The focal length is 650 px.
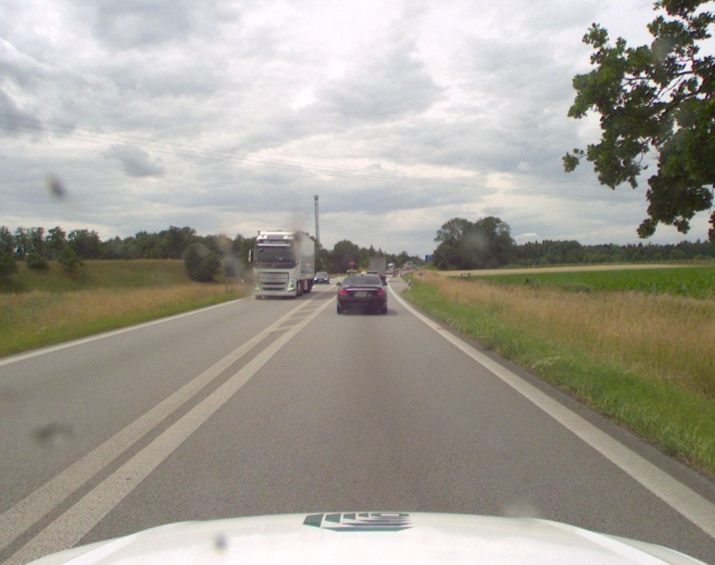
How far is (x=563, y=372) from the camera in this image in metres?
8.67

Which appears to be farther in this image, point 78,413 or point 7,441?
point 78,413

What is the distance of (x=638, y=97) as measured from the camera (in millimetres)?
9276

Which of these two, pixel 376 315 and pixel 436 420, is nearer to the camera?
pixel 436 420

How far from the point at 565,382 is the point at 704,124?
3.49 metres

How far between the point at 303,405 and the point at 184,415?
1.31 m

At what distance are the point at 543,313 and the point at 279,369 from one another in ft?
40.8

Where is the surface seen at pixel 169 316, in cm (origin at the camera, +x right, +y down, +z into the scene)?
(-661, 118, 2250)

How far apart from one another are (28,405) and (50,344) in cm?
702

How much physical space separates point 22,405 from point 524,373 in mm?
6575

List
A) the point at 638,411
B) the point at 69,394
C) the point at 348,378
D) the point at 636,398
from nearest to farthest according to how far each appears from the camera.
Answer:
the point at 638,411 → the point at 636,398 → the point at 69,394 → the point at 348,378

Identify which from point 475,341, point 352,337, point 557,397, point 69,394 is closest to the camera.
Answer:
point 557,397

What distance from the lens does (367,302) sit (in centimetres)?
2211

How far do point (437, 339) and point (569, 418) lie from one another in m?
7.50

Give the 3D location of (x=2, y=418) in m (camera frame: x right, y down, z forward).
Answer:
(-3.78, 1.43, 6.84)

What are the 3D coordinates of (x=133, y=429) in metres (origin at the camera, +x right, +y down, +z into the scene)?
(-2.16, 1.39, 6.20)

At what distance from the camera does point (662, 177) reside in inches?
339

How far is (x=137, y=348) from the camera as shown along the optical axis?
511 inches

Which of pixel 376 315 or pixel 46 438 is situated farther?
pixel 376 315

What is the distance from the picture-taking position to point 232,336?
15.4m

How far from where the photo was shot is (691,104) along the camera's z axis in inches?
305

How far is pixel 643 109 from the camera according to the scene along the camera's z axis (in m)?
8.68

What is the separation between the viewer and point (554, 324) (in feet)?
55.3
